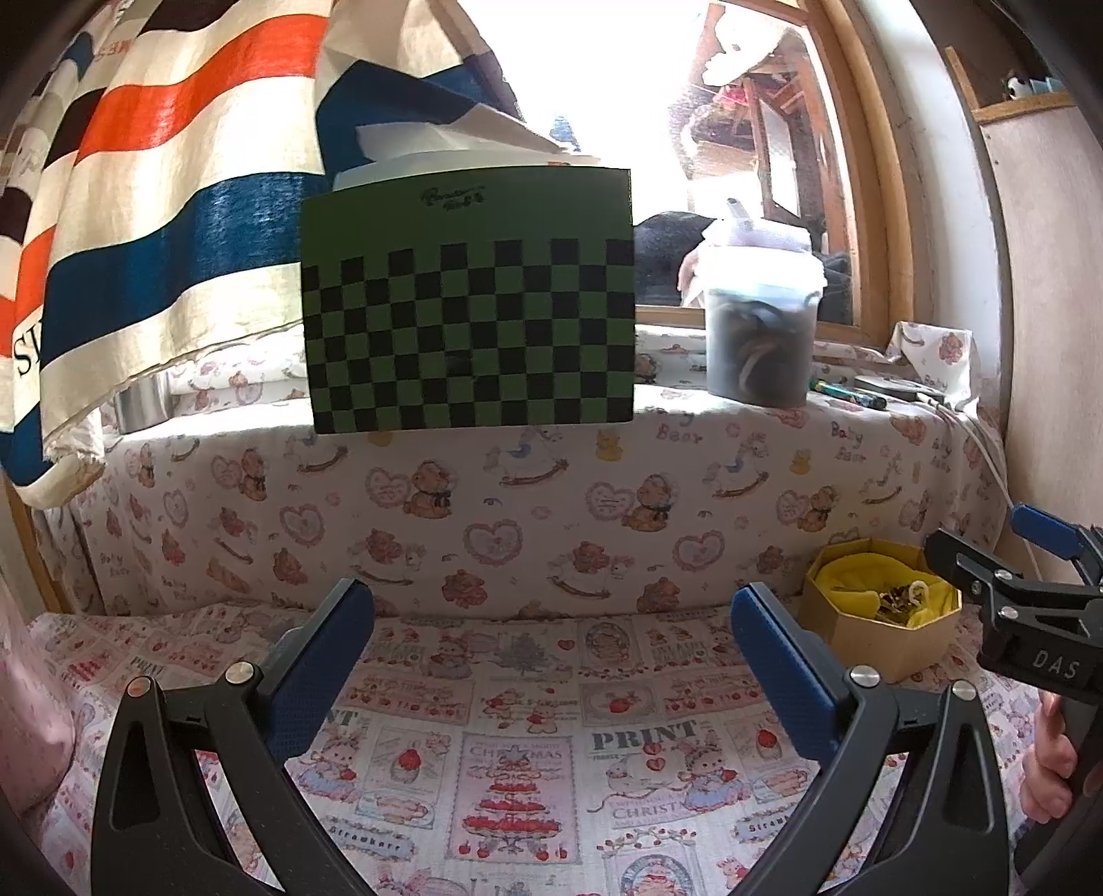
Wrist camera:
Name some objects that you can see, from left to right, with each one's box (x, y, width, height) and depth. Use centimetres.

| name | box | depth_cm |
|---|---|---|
| green checkered box | [301, 166, 334, 267] | 18.6 |
| clear plastic bucket | [696, 245, 130, 163] | 22.9 |
| green pen | [809, 378, 78, 32] | 25.3 |
| yellow cloth | [814, 552, 143, 76] | 24.1 |

